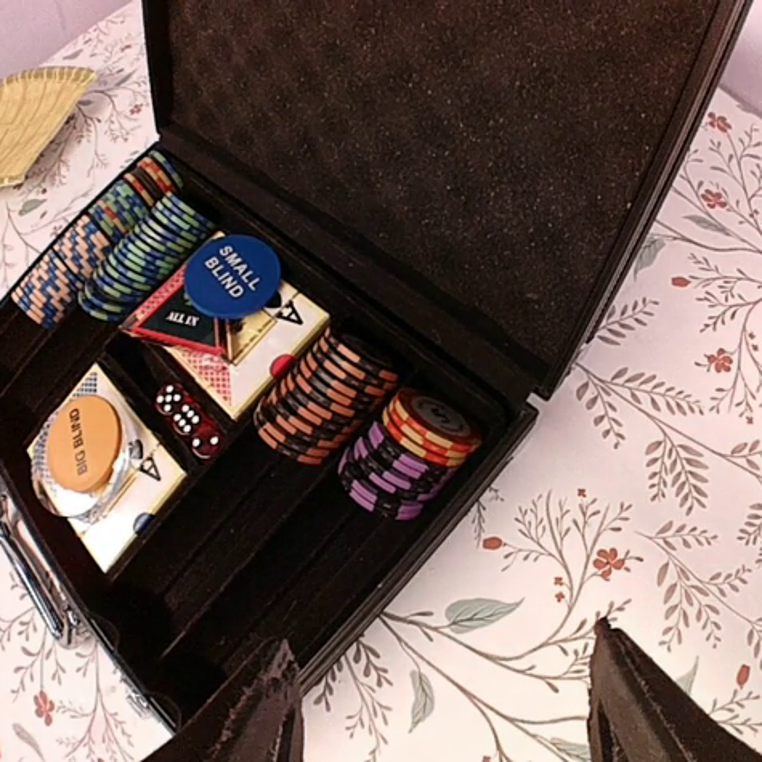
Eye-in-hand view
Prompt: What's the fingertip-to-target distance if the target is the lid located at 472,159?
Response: 15.7 centimeters

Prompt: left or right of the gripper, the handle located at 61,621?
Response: Left

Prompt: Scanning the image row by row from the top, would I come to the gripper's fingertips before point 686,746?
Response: Yes

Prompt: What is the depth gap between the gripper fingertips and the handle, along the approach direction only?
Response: 8.6 centimeters

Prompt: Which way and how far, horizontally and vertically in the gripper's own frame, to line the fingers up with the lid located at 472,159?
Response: Right by 1.2 centimeters and up by 8.0 centimeters

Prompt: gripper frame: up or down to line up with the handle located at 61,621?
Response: Down

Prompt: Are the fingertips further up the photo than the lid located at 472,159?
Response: No

